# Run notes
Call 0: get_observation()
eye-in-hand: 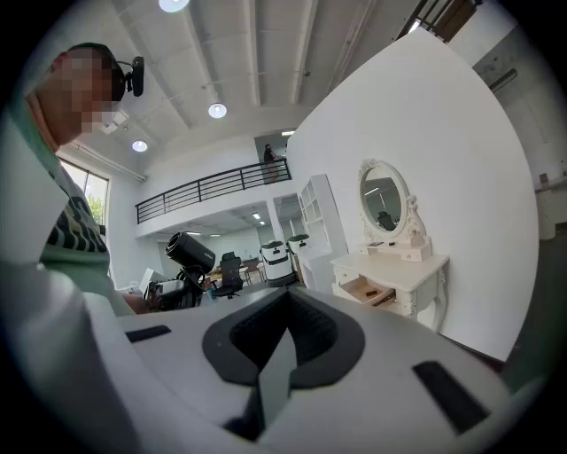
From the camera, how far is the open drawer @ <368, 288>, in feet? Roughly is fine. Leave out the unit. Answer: 3
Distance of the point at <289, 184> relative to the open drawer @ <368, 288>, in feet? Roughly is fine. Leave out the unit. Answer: 12
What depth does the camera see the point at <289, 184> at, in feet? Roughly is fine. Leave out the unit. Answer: 13
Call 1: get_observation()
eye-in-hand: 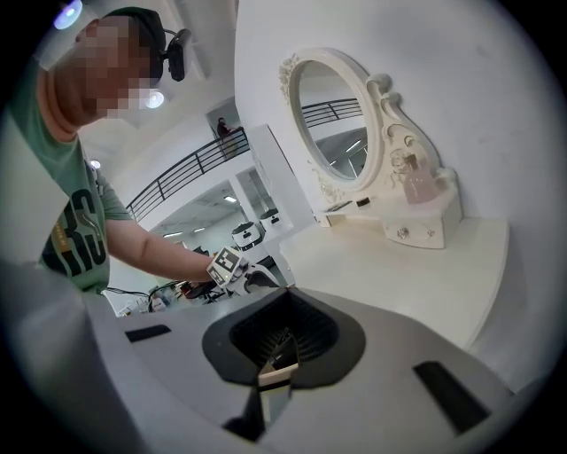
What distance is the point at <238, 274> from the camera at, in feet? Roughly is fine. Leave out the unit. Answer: 1
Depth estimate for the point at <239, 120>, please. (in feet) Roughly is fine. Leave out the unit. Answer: 11
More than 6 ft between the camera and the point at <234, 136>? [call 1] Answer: yes
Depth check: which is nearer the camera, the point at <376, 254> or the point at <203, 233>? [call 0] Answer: point at <376, 254>
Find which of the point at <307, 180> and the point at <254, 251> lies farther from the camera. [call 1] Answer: point at <254, 251>
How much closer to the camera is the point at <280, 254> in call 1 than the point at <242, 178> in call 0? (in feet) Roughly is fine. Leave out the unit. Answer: 8
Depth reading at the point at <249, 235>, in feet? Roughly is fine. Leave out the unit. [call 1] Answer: 9
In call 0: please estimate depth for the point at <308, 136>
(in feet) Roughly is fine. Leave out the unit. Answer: 7
